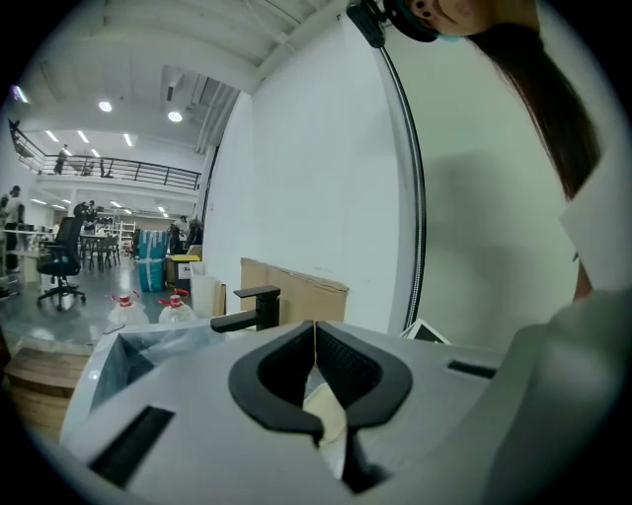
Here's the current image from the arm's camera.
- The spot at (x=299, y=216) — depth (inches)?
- 17.7 in
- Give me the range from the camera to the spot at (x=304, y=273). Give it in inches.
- 15.9 in
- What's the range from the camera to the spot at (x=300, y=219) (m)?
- 0.447 m
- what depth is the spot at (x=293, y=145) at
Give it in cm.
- 50.8 cm
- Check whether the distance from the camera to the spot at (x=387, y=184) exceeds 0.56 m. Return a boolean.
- false
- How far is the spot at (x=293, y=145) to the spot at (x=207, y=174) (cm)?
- 623.6 cm
